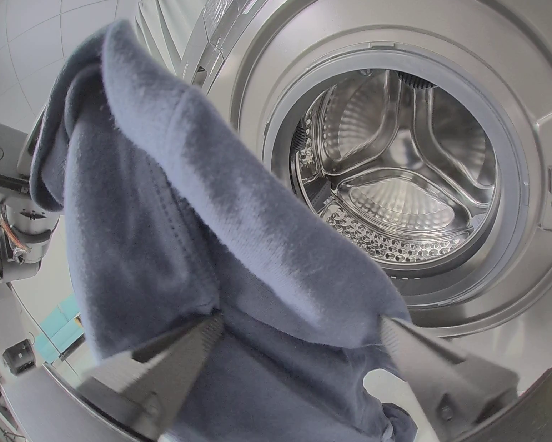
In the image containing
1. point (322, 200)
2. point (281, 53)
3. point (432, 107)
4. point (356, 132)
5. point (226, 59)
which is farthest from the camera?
point (322, 200)

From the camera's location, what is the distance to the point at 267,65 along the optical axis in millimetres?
182

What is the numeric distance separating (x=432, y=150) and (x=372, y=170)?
16.3 cm

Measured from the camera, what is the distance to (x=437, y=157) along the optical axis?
0.989ft

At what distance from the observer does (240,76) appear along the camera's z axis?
0.677 feet

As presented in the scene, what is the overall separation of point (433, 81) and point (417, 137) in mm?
304

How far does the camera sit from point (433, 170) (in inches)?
12.70

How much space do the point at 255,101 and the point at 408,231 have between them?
0.459m

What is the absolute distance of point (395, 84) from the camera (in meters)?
0.294

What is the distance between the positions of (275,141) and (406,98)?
31.7cm

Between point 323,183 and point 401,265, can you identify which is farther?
point 323,183

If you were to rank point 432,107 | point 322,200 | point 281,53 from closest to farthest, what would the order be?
point 281,53, point 432,107, point 322,200

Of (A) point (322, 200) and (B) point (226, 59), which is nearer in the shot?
(B) point (226, 59)

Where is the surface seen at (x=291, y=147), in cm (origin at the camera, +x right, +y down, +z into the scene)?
(2.3, -11.5, 27.9)

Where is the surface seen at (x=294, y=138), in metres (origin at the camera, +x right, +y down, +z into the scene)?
(0.027, -0.126, 0.266)

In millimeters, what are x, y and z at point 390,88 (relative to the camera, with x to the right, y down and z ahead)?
(243, -294, 306)

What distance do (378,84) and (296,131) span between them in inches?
10.87

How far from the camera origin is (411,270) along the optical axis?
25.3 centimetres

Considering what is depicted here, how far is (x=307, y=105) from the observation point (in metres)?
0.195

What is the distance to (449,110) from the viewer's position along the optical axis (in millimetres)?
244

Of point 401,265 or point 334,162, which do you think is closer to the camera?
point 401,265

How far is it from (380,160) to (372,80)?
7.81 inches

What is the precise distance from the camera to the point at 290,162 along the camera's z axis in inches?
11.92
